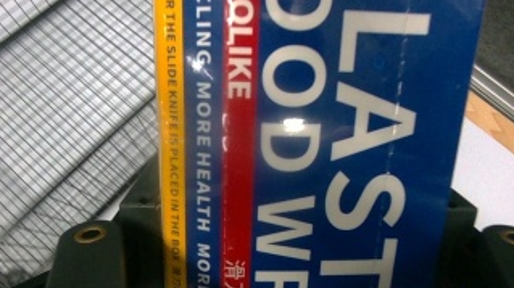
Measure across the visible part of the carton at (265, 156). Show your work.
True span ≈ 4.5 cm
Opposite edges: (161, 156), (455, 156)
Span in the image = 455 - 161 = 294 px
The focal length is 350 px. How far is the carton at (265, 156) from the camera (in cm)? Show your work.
Distance from the camera = focal length × true span / span in the image = 350 × 4.5 / 294 = 5.4 cm
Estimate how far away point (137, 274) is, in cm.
6.3
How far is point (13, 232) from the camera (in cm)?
30.7
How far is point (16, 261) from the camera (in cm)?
30.0
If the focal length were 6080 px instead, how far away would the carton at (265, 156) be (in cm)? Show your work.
Distance from the camera = focal length × true span / span in the image = 6080 × 4.5 / 294 = 93.1 cm
